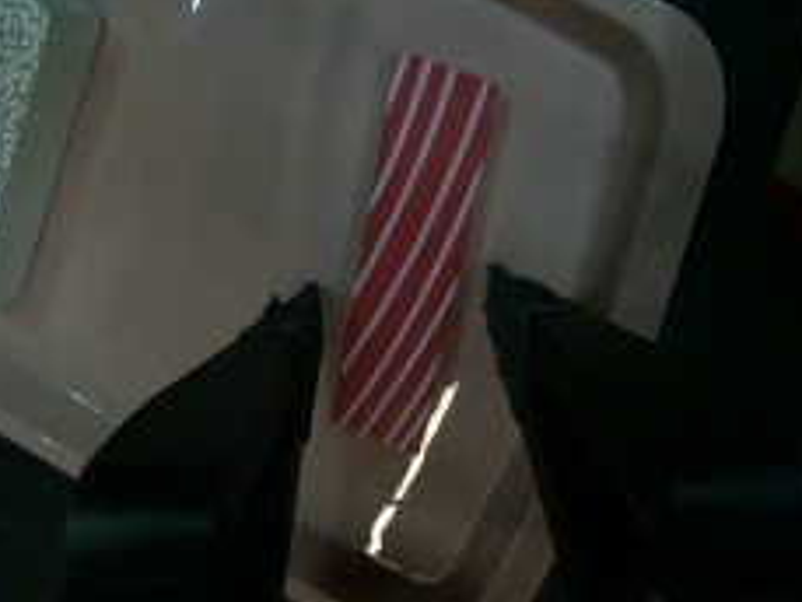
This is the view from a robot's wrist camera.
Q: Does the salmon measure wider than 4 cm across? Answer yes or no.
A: no
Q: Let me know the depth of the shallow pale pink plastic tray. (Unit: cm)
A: 14.2
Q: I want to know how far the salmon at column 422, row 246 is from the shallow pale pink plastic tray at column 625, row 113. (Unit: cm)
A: 5.8
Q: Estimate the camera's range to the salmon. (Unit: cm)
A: 14.8
